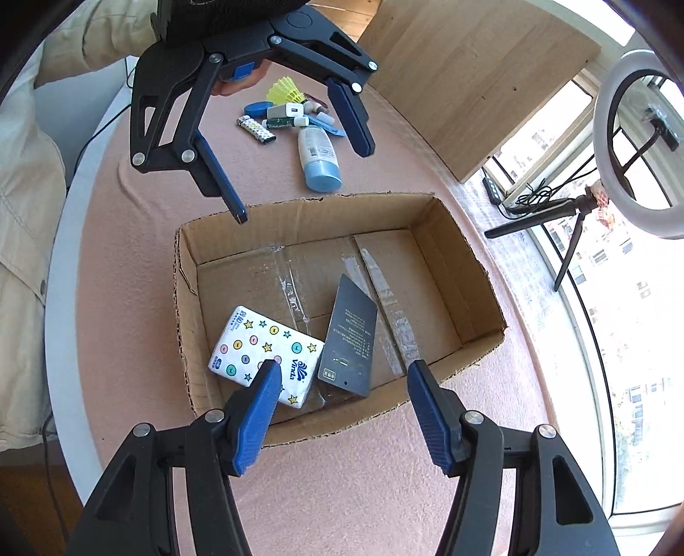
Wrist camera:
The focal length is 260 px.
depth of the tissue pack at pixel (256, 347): 7.0 in
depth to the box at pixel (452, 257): 10.4 in
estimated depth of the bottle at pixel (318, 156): 11.3 in
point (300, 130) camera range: 12.7 in
